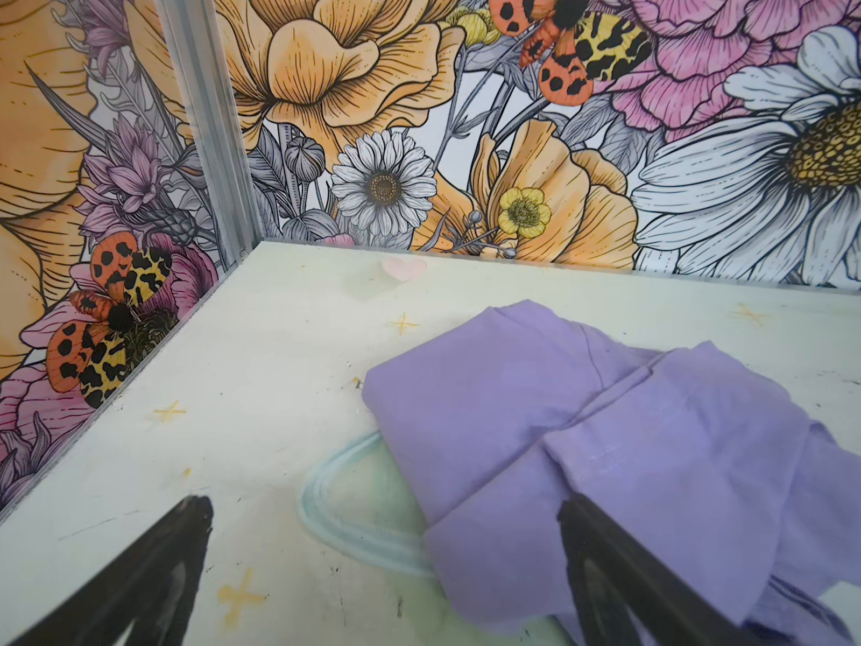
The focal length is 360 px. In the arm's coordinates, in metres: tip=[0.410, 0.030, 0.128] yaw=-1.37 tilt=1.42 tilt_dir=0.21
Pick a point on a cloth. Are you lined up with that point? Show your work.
Cloth: at (522, 409)
Going straight down, the gripper lands: below the picture
Error right in the picture ≈ 0.070 m
Error up in the picture ≈ 0.075 m
Picture right, in the arm's axes = (cos(yaw), sin(yaw)) = (cos(-1.37), sin(-1.37)) = (0.199, -0.980)
Picture up, in the arm's axes = (-sin(yaw), cos(yaw)) = (0.980, 0.199)
Move = error right × picture right + error up × picture up = 0.070 × (0.199, -0.980) + 0.075 × (0.980, 0.199) = (0.087, -0.054) m
Target = tip + move = (0.410, 0.030) + (0.087, -0.054) = (0.497, -0.024) m
Distance to move = √(0.087² + (-0.054)²) = 0.102 m
Lined up (within 0.02 m)? 0.102 ≥ 0.02, so no
